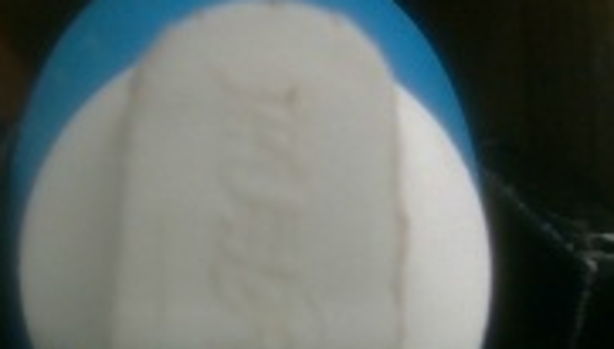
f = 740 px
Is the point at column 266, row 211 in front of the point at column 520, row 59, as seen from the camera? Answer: yep
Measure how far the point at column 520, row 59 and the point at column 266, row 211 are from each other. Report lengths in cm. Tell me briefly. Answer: Roughly 5.3 cm.
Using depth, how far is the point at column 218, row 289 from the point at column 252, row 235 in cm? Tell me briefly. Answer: 0.6 cm
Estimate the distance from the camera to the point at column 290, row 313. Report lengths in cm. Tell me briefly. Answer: Roughly 6.8 cm from the viewpoint.
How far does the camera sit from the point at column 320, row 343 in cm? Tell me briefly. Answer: Looks like 6.8 cm.
